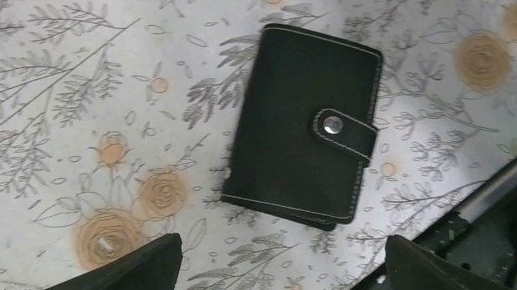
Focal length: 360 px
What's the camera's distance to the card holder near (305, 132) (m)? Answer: 0.202 m
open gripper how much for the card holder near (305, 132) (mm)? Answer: 78 mm
